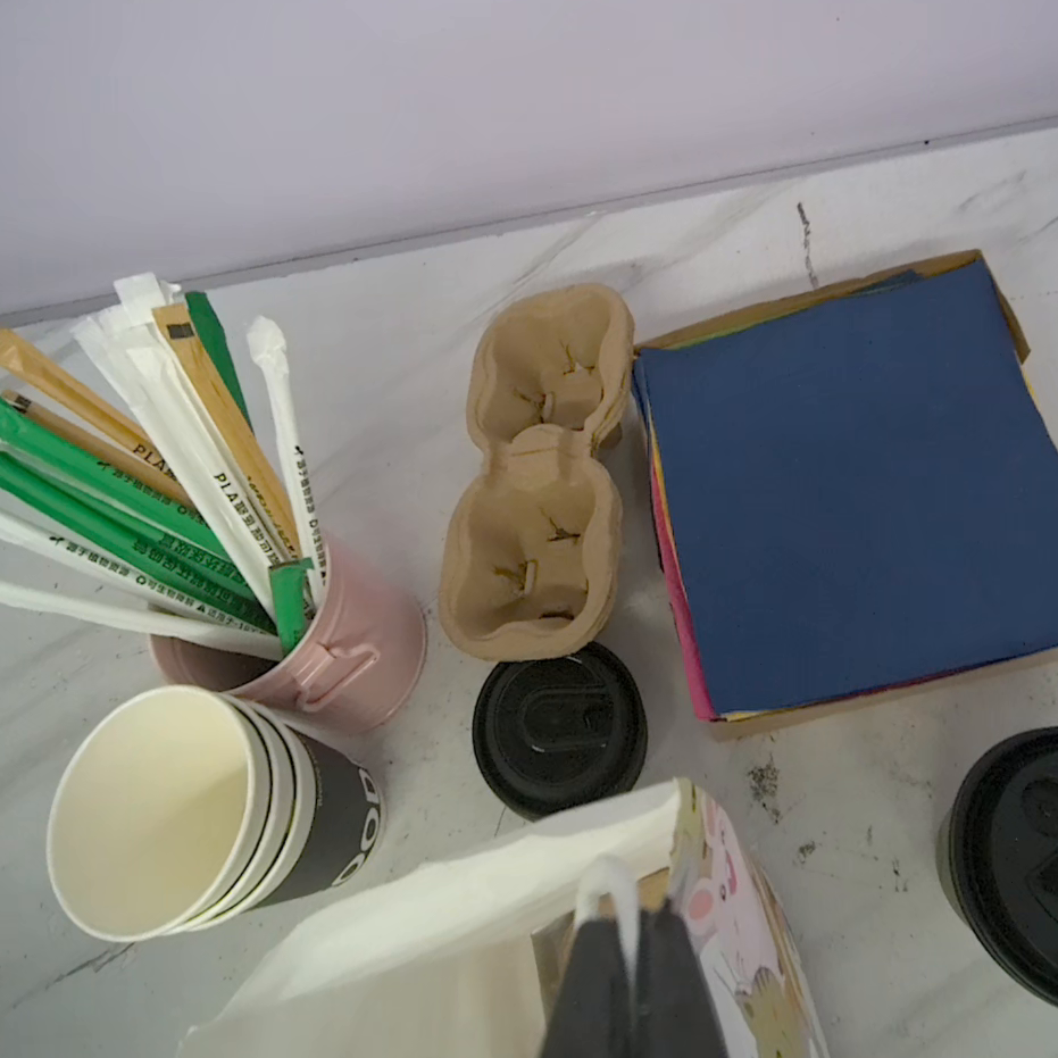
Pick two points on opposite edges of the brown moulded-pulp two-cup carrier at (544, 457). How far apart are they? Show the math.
True size ≈ 21.0 cm
Endpoints: (517, 660), (567, 288)
Apparent size = √((567 - 517)² + (660 - 288)²) = 375 px
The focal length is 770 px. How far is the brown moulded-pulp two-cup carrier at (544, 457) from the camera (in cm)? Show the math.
Distance from the camera = focal length × true size / apparent size = 770 × 21.0 / 375 = 43.1 cm
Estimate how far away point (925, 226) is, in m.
0.506
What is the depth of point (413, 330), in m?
0.548
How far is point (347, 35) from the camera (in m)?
0.463
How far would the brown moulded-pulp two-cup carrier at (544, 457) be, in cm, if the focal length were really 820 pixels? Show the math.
Distance from the camera = focal length × true size / apparent size = 820 × 21.0 / 375 = 45.9 cm
